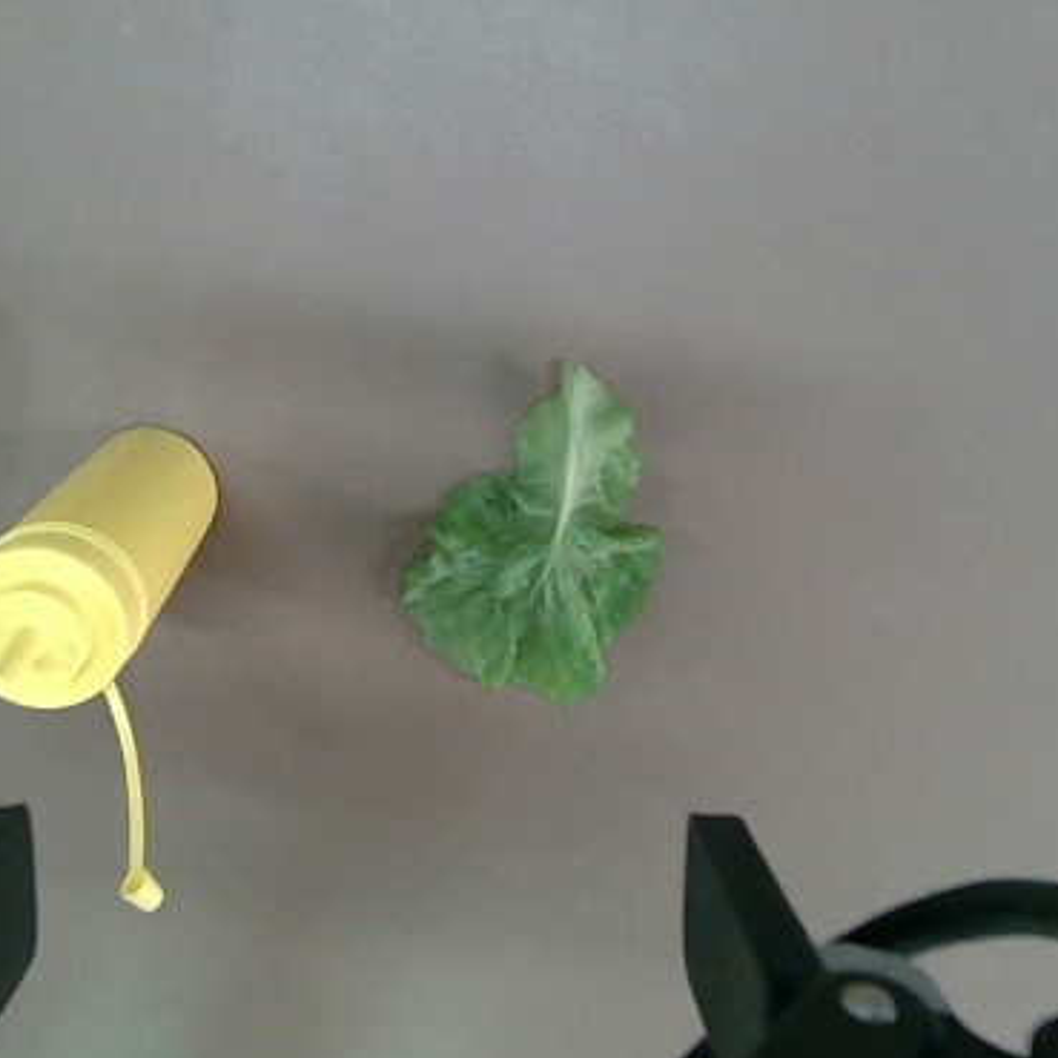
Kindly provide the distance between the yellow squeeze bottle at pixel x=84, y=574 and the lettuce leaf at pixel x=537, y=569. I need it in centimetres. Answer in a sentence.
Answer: Measured point to point, the yellow squeeze bottle at pixel x=84, y=574 and the lettuce leaf at pixel x=537, y=569 are 23.4cm apart.
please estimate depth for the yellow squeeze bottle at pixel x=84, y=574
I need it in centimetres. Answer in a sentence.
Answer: The estimated depth of the yellow squeeze bottle at pixel x=84, y=574 from the camera is 37.6cm.
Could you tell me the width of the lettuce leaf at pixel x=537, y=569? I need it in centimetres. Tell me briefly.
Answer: The lettuce leaf at pixel x=537, y=569 is approximately 10.8cm in width.
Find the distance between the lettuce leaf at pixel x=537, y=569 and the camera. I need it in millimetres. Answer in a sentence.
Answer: Looking through the camera, the lettuce leaf at pixel x=537, y=569 is about 538mm away.
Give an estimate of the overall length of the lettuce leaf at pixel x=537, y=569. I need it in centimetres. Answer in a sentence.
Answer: The span of the lettuce leaf at pixel x=537, y=569 along its longest direction is 15.7cm.
